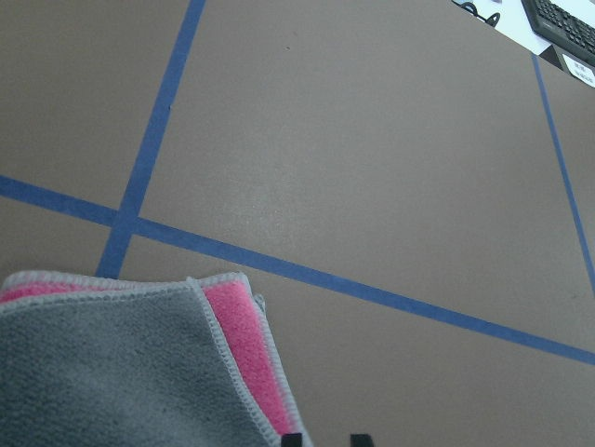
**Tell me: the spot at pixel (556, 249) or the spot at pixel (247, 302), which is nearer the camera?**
The spot at pixel (247, 302)

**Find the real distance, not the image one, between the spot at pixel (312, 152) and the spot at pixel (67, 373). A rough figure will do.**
20 centimetres

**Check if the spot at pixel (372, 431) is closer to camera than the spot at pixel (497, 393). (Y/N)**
Y

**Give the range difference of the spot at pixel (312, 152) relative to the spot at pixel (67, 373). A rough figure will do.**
13 centimetres

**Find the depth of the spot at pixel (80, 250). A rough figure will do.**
21 centimetres

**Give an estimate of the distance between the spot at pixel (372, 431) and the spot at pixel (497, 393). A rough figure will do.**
10 centimetres

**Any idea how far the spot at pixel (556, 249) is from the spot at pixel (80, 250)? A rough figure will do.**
38 centimetres

